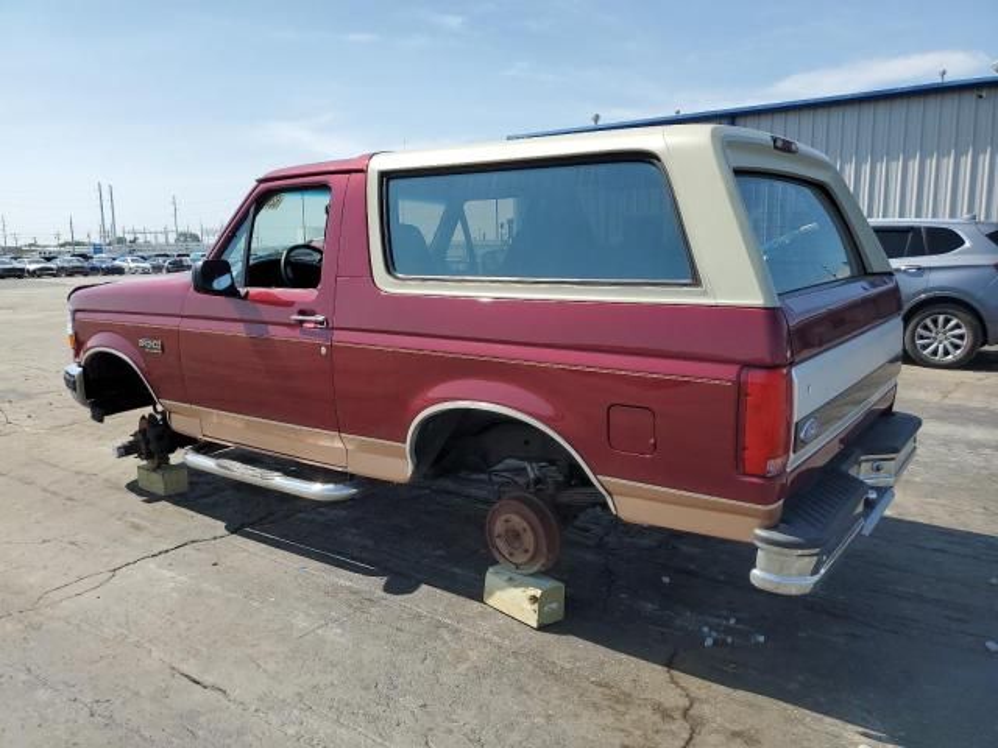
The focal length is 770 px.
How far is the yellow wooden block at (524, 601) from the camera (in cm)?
352.1
